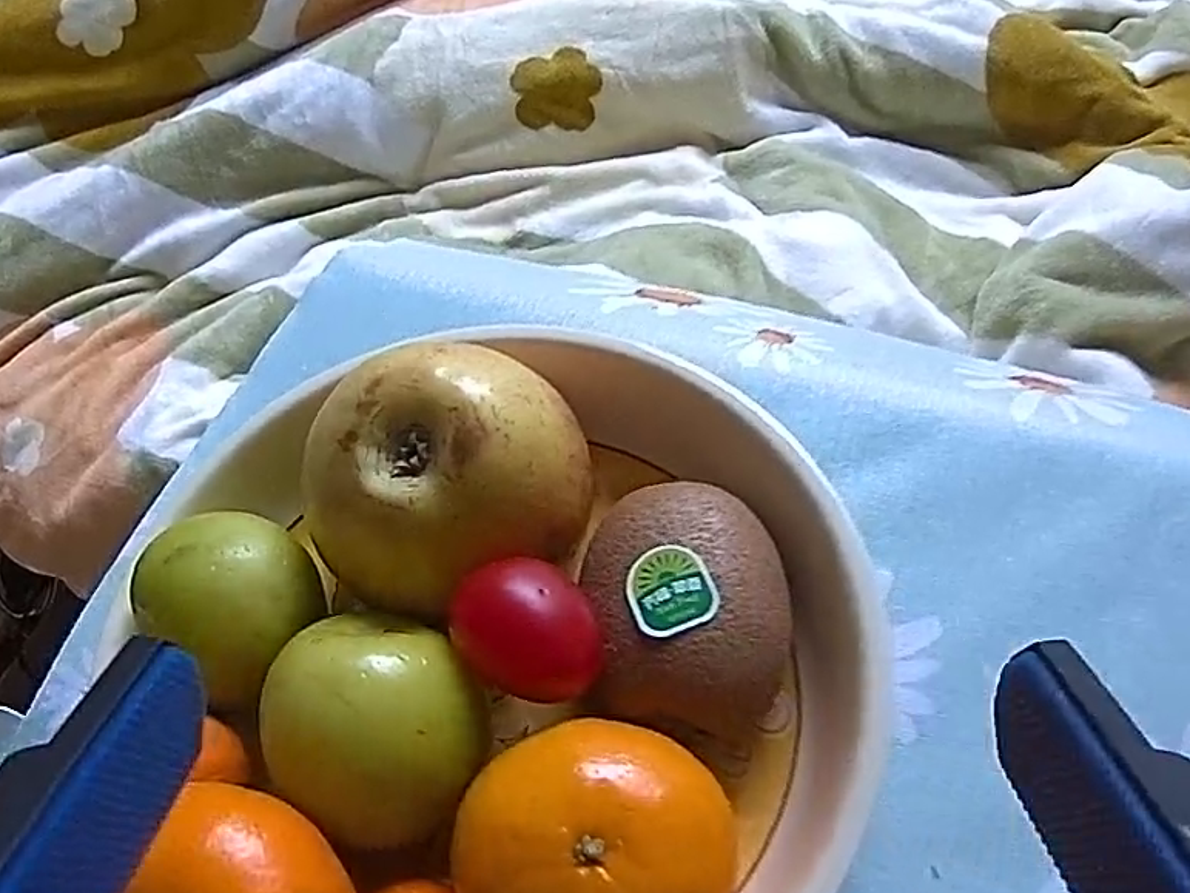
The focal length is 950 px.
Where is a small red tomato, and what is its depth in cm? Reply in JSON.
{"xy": [524, 628], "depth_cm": 19.4}
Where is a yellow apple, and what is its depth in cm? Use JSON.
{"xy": [444, 474], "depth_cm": 20.6}
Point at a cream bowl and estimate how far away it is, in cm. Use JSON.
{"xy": [860, 721], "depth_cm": 18.3}
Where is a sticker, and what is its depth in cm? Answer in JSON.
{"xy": [691, 605], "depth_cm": 19.7}
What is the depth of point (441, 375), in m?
0.22
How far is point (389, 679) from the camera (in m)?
0.19
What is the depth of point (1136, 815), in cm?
7.4
